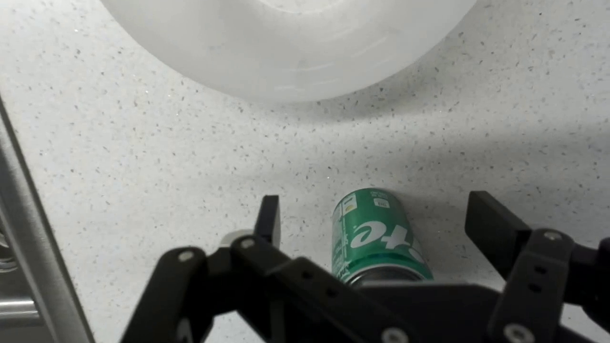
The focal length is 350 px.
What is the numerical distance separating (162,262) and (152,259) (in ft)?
0.735

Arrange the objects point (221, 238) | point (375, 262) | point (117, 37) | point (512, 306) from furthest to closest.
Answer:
point (221, 238)
point (117, 37)
point (375, 262)
point (512, 306)

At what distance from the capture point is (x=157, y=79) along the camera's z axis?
25.4 cm

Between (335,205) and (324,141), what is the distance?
0.172 ft

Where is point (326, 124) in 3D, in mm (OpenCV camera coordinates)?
(14, -35, 256)

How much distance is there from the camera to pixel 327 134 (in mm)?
258

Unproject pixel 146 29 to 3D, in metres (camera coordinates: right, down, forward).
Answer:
(-0.082, -0.073, 0.179)

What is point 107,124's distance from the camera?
0.878 feet

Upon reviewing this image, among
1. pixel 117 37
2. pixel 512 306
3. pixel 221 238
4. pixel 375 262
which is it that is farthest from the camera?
pixel 221 238

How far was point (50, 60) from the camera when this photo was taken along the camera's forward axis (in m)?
0.255

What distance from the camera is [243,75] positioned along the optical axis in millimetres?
177

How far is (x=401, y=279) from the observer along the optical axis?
17.8 cm

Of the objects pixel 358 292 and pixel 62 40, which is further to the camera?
pixel 62 40

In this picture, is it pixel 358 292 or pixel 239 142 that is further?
pixel 239 142

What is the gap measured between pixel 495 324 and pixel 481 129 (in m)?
0.205

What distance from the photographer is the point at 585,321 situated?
292 millimetres

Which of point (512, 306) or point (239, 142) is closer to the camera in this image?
point (512, 306)

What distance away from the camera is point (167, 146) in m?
0.270

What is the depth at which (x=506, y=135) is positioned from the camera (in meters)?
0.249

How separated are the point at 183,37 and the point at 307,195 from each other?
14.3 centimetres

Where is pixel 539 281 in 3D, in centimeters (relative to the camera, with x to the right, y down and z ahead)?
(5.9, 2.8, 8.9)

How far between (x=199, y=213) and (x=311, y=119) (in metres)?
0.120
